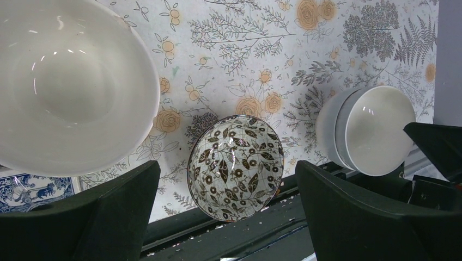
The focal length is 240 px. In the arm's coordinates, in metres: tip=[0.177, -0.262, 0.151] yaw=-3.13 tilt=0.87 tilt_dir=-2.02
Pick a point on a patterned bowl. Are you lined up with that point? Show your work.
Patterned bowl: pixel (236, 157)
Spot straight below the gripper: (173, 136)
Error right in the image: about 0.078 m
Error up in the image: about -0.032 m
Image right, in the arm's axes = (cos(yaw), sin(yaw)) = (cos(-3.13), sin(-3.13)) = (-1.000, -0.012)
Image up, in the arm's axes = (-sin(yaw), cos(yaw)) = (0.012, -1.000)
Move = error right * image right + error up * image up = 0.078 * (-1.000, -0.012) + (-0.032) * (0.012, -1.000) = (-0.078, 0.031) m
Goal = tip + move = (0.177, -0.262) + (-0.078, 0.031) = (0.099, -0.231) m
Length of the move = sqrt((-0.078)^2 + 0.031^2) = 0.084 m
Lined up (within 0.02 m)? 0.084 >= 0.02, so no
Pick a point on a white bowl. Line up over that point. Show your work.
White bowl: pixel (374, 142)
Spot straight below the gripper: (173, 136)
Error right in the image: about 0.273 m
Error up in the image: about -0.017 m
Image right, in the arm's axes = (cos(yaw), sin(yaw)) = (cos(-3.13), sin(-3.13)) = (-1.000, -0.012)
Image up, in the arm's axes = (-sin(yaw), cos(yaw)) = (0.012, -1.000)
Move = error right * image right + error up * image up = 0.273 * (-1.000, -0.012) + (-0.017) * (0.012, -1.000) = (-0.273, 0.014) m
Goal = tip + move = (0.177, -0.262) + (-0.273, 0.014) = (-0.096, -0.248) m
Length of the move = sqrt((-0.273)^2 + 0.014^2) = 0.273 m
Lined up to begin with (within 0.02 m)? 0.273 >= 0.02, so no
